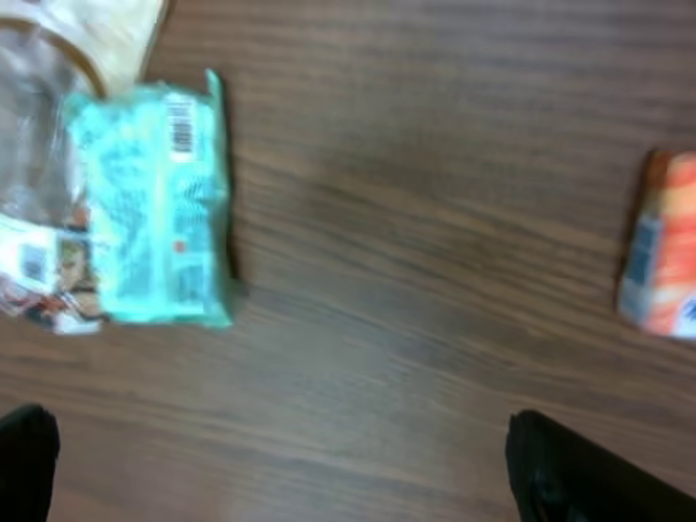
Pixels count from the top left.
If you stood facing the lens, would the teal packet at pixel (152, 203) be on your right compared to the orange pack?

yes

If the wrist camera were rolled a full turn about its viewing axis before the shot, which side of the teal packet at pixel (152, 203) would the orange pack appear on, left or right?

right

